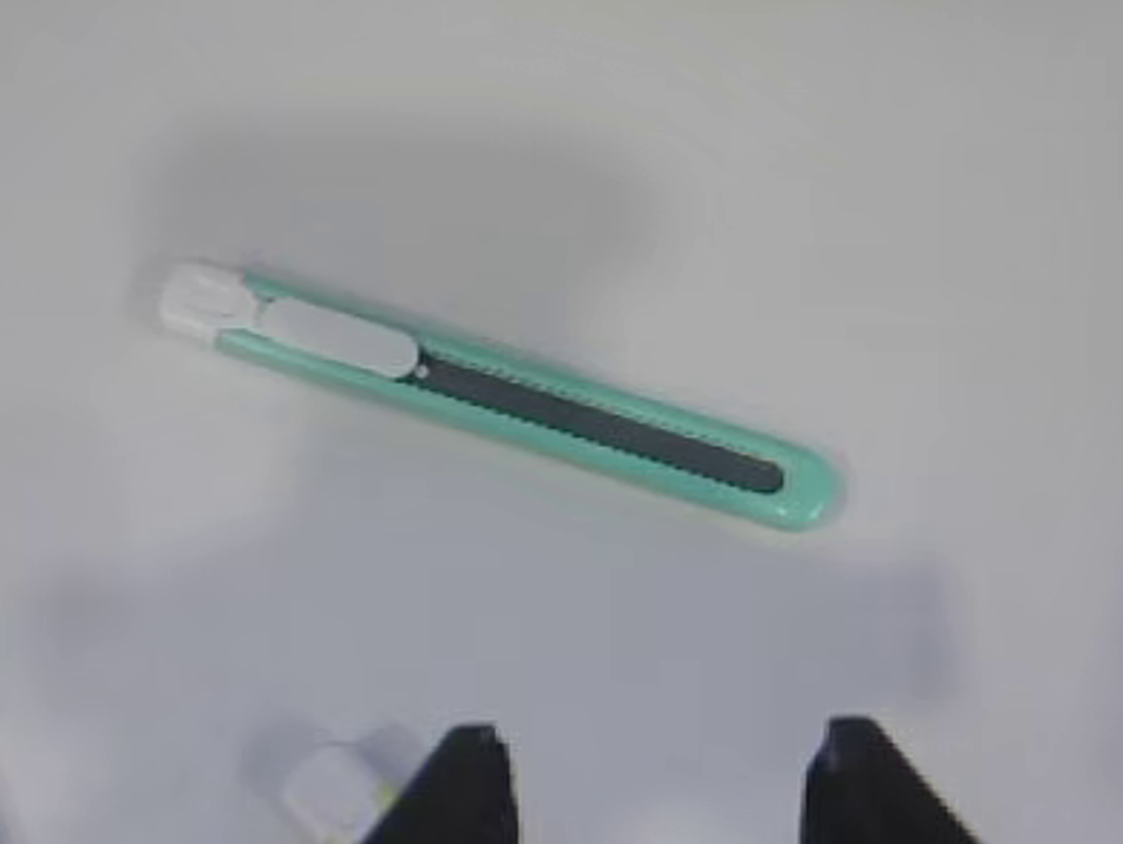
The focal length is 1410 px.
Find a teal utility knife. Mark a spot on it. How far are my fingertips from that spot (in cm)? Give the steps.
Where the fingertips would meet: at (651, 762), depth ≈ 12.1 cm
Teal utility knife: at (367, 349), depth ≈ 25.8 cm
Forward = object depth - fingertip depth = 25.8 - 12.1 = 13.7 cm
Right of the fingertips ≈ -5.3 cm
Down from the fingertips ≈ -4.7 cm
Total distance = sqrt(forward^2 + right^2 + down^2) = sqrt(13.7^2 + (-5.3)^2 + (-4.7)^2) = 15.4 cm
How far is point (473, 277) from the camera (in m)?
0.275
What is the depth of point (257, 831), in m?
0.245
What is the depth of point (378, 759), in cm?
24.9
